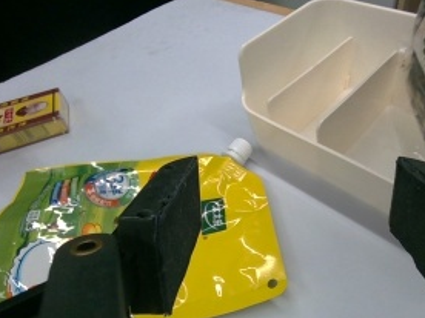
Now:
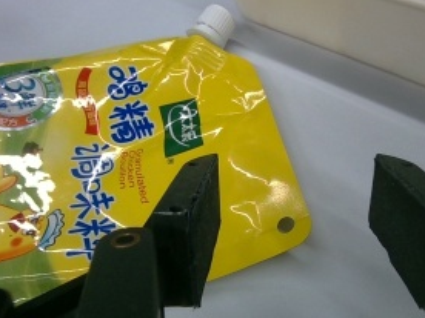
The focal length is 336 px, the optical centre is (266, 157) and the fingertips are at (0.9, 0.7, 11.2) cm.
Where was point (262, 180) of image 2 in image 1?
[260, 255]
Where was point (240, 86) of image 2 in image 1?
[252, 193]
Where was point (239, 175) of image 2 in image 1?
[246, 251]
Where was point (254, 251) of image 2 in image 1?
[252, 298]
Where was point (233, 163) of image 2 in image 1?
[244, 242]
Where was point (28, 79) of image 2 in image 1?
[120, 175]
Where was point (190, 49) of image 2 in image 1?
[223, 166]
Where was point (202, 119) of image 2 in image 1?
[226, 212]
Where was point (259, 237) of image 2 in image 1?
[256, 290]
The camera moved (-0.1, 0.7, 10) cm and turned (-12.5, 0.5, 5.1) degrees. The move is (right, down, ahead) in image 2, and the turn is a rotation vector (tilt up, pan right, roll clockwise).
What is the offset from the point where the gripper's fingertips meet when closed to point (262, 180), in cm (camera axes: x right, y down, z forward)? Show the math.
In image 1: (260, 255)
Lens distortion: small
Without the rotation = (260, 255) rotated by (12.5, -0.5, -5.1) degrees = (263, 179)
Disparity in x = 263 − 262 = 1 px, too small to triangulate
Depth ≈ 13.8 cm
Right of the camera = (x − centre x) × depth / focal length = (262 − 266) × 13.8 / 336 = -0.2 cm
Down from the camera = (y − centre y) × depth / focal length = (180 − 157) × 13.8 / 336 = 0.9 cm
From the fingertips = (right, down, depth) − fingertips = (-0.2, 0.9, 13.8) − (0.9, 0.7, 11.2) = (-1.1, 0.2, 2.6) cm
Would closing now pinch that exact spot? no
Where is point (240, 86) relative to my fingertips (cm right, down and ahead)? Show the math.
In image 1: (252, 193)
Lens distortion: small
Without the rotation = (252, 193) rotated by (12.5, -0.5, -5.1) degrees = (249, 121)
Disparity in y = 121 − 86 = 35 px
Pixels from centre = 121 − 157 = -36 px
Depth = (focal length × move down − pixels from centre × move ahead) / disparity = (336 × 0.7 − (-36) × 10) / 35 = (235.2 − (-360)) / 35 = 595.2 / 35 = 17.0 cm
Right of the camera = (x − centre x) × depth / focal length = (240 − 266) × 17.0 / 336 = -1.3 cm
Down from the camera = (y − centre y) × depth / focal length = (86 − 157) × 17.0 / 336 = -3.6 cm
From the fingertips = (right, down, depth) − fingertips = (-1.3, -3.6, 17.0) − (0.9, 0.7, 11.2) = (-2.2, -4.3, 5.8) cm
Would closing now pinch that exact spot? no
